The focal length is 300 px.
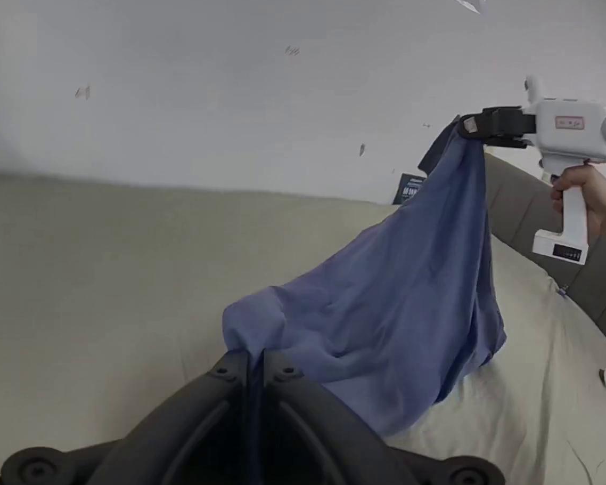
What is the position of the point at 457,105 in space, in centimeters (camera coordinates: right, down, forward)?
(67.5, -56.4, 110.1)

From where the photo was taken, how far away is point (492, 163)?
1128 mm

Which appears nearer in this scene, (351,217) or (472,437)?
(472,437)

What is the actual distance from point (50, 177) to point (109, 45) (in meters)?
0.460

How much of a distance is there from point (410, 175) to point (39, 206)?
1.306m

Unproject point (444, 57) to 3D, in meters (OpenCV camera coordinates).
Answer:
(0.587, -0.709, 0.972)

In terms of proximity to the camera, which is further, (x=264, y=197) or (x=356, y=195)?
(x=356, y=195)

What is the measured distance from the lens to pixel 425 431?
13.91 inches

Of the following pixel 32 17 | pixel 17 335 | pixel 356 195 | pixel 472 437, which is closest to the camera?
pixel 17 335

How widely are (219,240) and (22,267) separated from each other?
42.3 centimetres

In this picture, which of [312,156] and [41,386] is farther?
[312,156]

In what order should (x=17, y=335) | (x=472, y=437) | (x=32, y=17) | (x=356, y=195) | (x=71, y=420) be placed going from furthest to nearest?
(x=356, y=195)
(x=32, y=17)
(x=472, y=437)
(x=17, y=335)
(x=71, y=420)

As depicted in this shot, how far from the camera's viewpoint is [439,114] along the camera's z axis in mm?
1099

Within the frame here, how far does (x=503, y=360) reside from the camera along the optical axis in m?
0.512

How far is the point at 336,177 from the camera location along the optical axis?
3.632ft

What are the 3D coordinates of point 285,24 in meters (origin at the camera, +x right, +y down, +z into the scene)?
(-0.031, -0.666, 0.766)

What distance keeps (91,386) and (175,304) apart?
194 mm

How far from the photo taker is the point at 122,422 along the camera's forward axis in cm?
26.4

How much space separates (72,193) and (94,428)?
676mm

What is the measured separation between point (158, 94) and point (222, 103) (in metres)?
0.204

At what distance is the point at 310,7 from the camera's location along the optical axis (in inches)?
29.76

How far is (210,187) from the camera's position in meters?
0.970

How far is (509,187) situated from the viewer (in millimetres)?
1044
